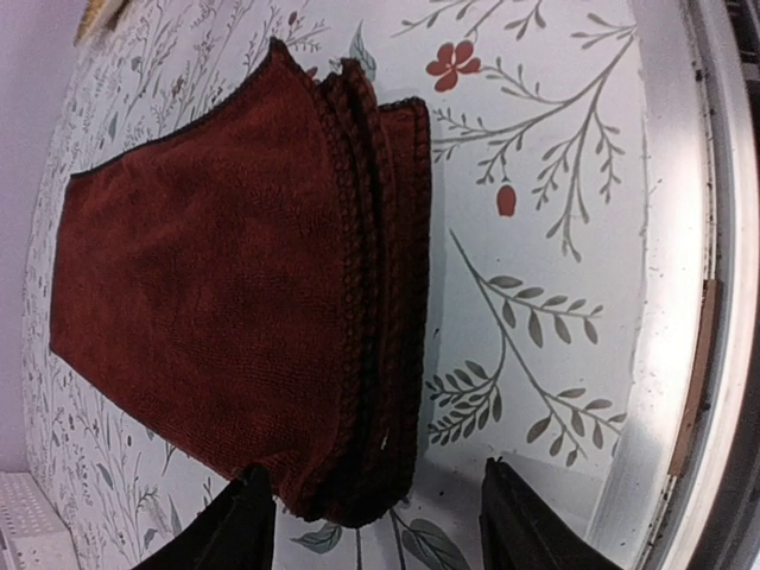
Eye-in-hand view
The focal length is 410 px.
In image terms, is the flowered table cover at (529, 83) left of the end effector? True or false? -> False.
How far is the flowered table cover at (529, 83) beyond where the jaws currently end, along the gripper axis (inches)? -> 2.0
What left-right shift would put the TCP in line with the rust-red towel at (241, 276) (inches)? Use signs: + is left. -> +1.8
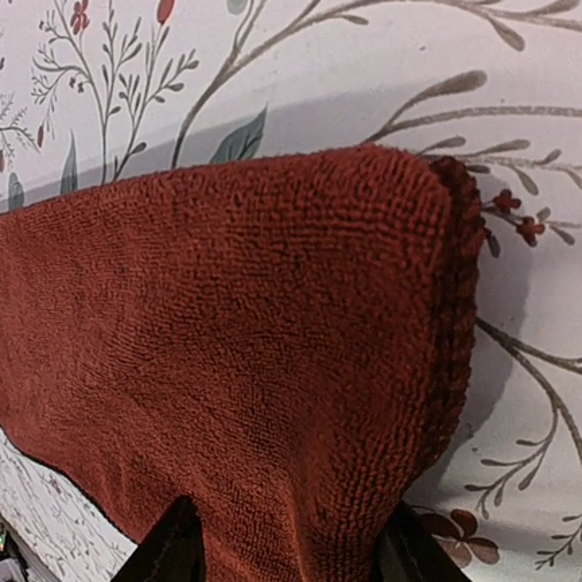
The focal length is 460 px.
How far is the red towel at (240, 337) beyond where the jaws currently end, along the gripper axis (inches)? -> 0.9
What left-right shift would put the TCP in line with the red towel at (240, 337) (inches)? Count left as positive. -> +0.4
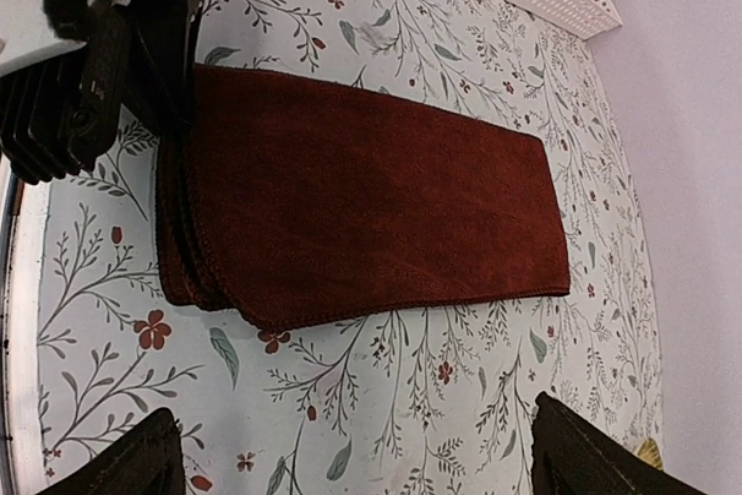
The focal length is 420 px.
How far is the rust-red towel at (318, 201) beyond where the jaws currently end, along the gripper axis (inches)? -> 5.9
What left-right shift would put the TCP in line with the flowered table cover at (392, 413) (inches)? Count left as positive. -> -0.9
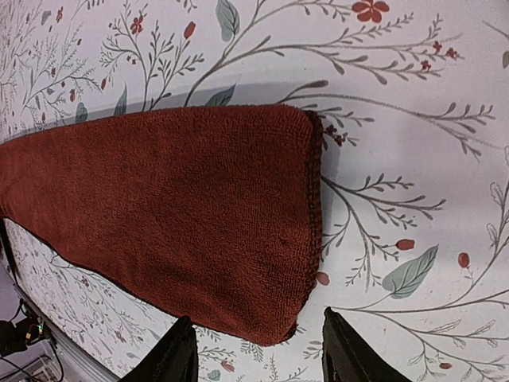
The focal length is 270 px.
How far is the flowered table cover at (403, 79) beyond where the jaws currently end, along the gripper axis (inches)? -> 1.5
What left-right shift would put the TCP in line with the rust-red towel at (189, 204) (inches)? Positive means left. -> +1.4
